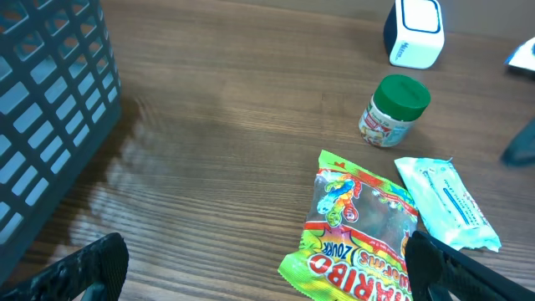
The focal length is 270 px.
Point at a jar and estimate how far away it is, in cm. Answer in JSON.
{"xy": [399, 100], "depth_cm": 33.7}
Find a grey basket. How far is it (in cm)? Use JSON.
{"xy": [60, 83], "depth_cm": 25.1}
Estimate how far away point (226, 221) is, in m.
0.31
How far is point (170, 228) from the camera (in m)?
0.30
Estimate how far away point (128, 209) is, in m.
0.30
